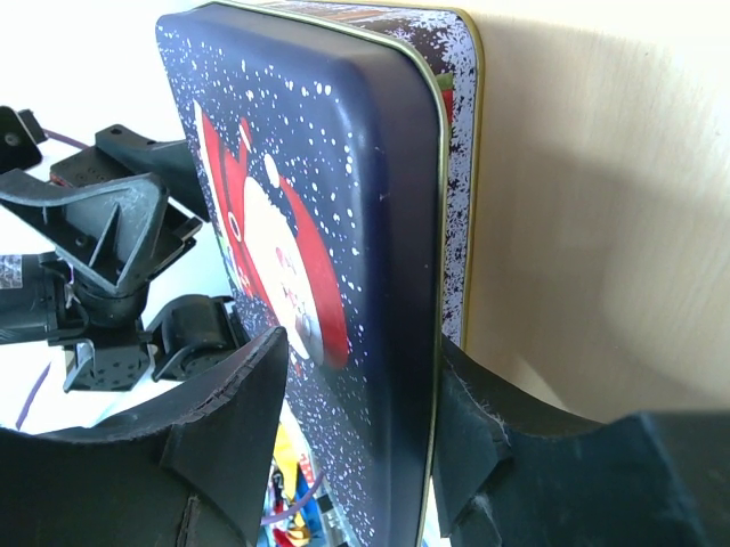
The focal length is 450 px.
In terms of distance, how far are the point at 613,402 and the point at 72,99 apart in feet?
2.21

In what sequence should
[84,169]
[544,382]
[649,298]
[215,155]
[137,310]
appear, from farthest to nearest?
[137,310] → [84,169] → [215,155] → [544,382] → [649,298]

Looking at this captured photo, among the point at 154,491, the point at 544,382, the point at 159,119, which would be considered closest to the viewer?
the point at 154,491

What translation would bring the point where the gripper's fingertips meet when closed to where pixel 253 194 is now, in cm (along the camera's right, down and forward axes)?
(-3.3, -4.7, 0.3)

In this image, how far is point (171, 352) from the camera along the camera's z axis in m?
0.44

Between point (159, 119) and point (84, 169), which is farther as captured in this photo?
point (159, 119)

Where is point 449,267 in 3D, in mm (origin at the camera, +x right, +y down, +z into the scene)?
(27, -3, 149)

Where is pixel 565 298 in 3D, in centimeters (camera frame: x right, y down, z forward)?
(5.3, 0.6, 12.0)

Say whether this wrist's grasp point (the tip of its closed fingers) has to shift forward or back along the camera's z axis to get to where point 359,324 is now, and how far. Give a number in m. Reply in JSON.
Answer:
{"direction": "back", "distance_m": 0.041}

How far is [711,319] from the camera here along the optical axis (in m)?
0.09

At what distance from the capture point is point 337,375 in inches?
5.45

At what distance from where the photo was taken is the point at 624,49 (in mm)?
84

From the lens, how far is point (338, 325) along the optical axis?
4.80 inches

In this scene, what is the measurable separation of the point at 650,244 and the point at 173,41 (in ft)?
0.61

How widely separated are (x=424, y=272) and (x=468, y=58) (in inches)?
2.36

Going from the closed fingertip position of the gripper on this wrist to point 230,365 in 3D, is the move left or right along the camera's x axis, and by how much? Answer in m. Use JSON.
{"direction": "left", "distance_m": 0.027}

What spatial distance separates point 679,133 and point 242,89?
107 mm

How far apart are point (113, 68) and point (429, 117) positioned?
625mm

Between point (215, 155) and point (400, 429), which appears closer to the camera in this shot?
point (400, 429)

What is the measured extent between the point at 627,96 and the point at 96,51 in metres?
0.64

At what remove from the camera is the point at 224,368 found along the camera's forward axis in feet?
0.34

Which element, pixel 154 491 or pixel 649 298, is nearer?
pixel 154 491

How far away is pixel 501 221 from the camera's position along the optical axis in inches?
5.27

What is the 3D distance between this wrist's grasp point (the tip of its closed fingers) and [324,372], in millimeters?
15

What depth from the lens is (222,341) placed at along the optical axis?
450 millimetres

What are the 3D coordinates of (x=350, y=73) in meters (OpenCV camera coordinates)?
(-0.003, -0.037, 0.082)

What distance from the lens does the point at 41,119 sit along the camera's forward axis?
1.832 feet
